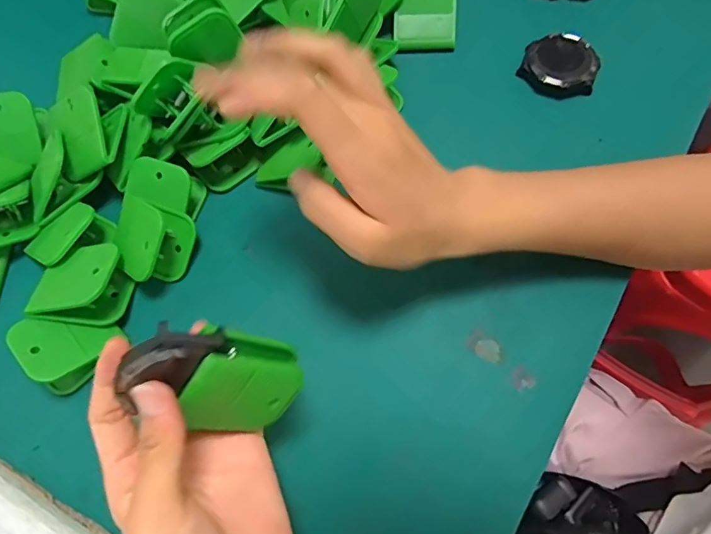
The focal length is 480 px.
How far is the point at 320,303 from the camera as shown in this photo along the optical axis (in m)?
0.305

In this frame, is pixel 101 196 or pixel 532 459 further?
pixel 101 196

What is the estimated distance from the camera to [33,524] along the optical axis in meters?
0.249

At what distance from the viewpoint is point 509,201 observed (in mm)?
265

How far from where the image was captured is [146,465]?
192 millimetres

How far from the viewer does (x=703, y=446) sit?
0.441m

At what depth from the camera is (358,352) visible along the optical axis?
29.6 centimetres

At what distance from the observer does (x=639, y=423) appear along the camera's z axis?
1.495 ft

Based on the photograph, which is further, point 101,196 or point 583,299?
point 101,196

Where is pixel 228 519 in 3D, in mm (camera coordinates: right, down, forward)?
(-56, 112, 213)

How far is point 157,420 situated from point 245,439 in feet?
0.193

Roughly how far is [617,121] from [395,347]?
63.2cm

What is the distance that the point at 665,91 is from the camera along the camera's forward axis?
25.87 inches

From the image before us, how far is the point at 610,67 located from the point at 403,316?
574 millimetres

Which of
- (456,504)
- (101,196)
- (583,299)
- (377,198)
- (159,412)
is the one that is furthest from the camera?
(101,196)

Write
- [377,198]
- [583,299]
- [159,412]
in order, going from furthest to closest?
[583,299] → [377,198] → [159,412]

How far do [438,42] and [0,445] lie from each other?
0.409m

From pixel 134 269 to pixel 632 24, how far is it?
637 mm

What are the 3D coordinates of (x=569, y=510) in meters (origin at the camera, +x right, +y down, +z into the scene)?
(0.180, 0.205, 0.409)

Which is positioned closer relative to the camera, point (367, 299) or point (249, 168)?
point (367, 299)

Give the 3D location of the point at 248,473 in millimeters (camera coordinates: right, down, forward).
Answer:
(-51, 99, 232)

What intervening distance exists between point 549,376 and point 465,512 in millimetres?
92

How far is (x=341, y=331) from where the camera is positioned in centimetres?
29.9
